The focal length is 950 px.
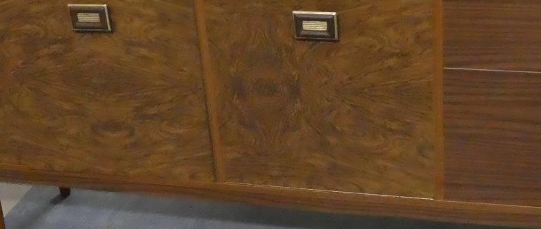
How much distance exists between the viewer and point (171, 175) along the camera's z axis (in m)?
1.81

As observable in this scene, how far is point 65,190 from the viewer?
95.3 inches

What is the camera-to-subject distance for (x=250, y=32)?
1600 millimetres

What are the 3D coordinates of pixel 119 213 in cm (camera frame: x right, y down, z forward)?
(-36, 24, 234)

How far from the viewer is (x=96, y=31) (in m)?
1.69

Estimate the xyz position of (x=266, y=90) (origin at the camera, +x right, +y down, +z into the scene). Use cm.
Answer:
(-1, -4, 165)

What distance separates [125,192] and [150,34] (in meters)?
0.37

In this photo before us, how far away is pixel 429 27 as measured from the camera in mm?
1500

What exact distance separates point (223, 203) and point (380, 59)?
2.96 ft

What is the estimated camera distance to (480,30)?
1478 mm

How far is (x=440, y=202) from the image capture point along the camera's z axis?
167 centimetres

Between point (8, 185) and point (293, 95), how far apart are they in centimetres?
114

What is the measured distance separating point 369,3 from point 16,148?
787 millimetres

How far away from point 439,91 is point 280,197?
0.39 m

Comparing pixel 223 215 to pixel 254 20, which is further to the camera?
pixel 223 215

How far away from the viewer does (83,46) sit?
172 centimetres

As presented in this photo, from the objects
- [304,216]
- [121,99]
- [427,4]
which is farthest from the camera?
[304,216]

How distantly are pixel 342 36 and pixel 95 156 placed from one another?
0.57 meters

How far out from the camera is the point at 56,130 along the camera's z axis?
72.1 inches

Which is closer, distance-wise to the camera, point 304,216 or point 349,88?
point 349,88

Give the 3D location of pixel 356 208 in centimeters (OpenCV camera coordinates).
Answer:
(16, 17, 174)

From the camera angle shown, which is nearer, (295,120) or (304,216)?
(295,120)

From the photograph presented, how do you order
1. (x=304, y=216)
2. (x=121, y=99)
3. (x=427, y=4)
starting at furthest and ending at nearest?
(x=304, y=216) → (x=121, y=99) → (x=427, y=4)
